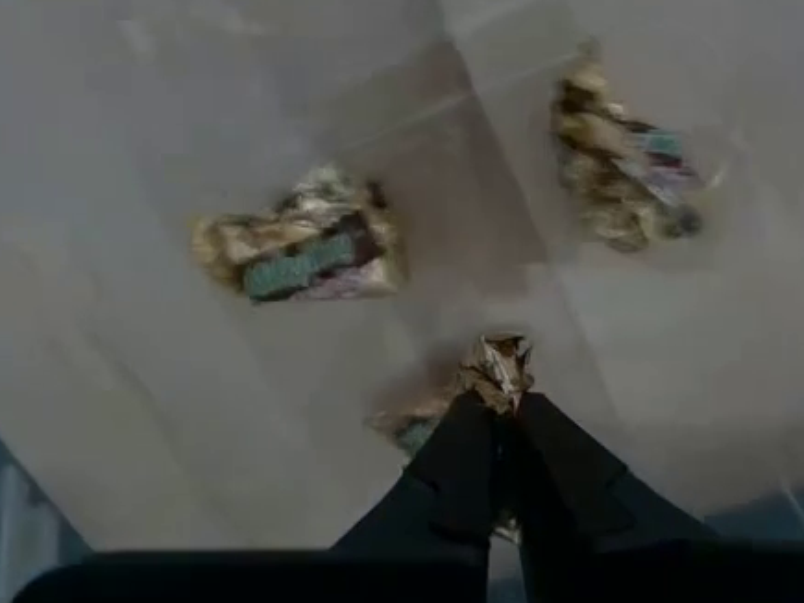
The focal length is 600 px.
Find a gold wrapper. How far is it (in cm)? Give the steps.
Location: (318, 250)
Endpoints: (293, 190), (302, 299)
Size in the image = √((302 - 293)² + (299 - 190)²) = 109 px
Real size ≈ 2.9 cm
Distance from the camera = focal length × real size / size in the image = 600 × 2.9 / 109 = 16.0 cm
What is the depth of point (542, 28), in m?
0.138
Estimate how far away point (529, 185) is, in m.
0.152
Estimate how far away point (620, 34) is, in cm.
13.7
